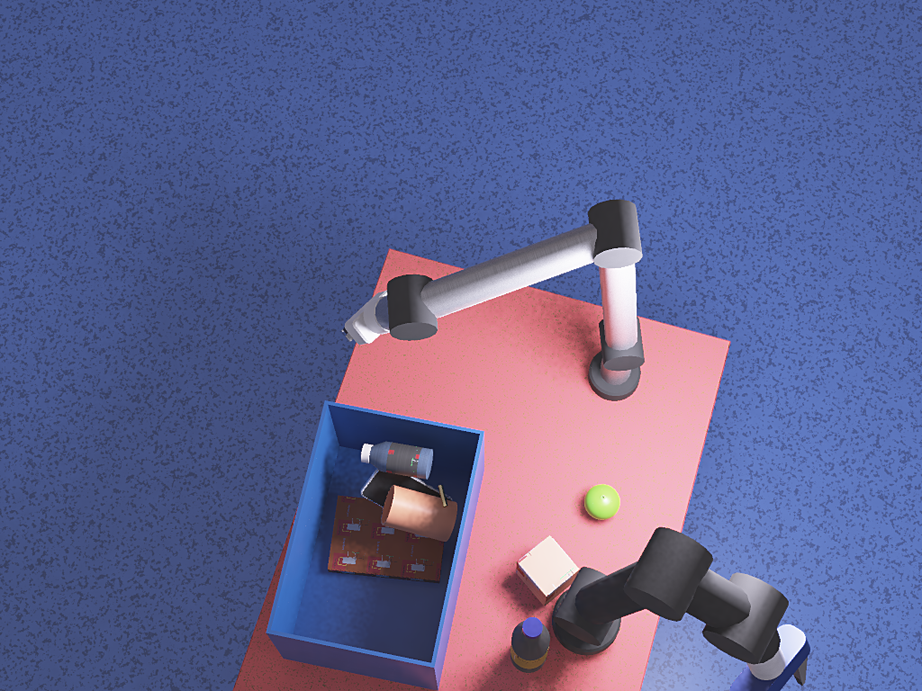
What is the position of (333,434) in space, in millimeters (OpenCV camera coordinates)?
(-213, 148, 2561)

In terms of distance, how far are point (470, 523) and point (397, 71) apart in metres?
1.617

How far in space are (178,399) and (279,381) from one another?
0.761 ft

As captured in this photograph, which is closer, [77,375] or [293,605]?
[293,605]

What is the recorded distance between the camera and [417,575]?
8.345 ft

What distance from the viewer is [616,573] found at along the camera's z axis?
2184 millimetres

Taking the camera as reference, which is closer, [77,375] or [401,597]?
[401,597]

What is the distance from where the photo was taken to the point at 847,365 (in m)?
3.495

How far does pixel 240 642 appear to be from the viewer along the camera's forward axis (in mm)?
3280

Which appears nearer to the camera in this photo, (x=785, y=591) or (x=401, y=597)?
(x=401, y=597)

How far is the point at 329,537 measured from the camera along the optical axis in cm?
258.9

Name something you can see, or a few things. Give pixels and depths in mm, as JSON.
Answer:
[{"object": "book", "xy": [380, 545], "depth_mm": 2563}, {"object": "box", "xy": [546, 570], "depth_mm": 2487}]

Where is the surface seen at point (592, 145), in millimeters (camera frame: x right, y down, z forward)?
(317, -485, 3712)

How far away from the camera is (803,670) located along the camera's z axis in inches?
88.62

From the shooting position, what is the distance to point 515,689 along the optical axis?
8.185 ft

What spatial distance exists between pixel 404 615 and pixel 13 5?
214.4 centimetres

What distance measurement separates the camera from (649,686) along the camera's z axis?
3235mm

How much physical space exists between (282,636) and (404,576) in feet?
0.968
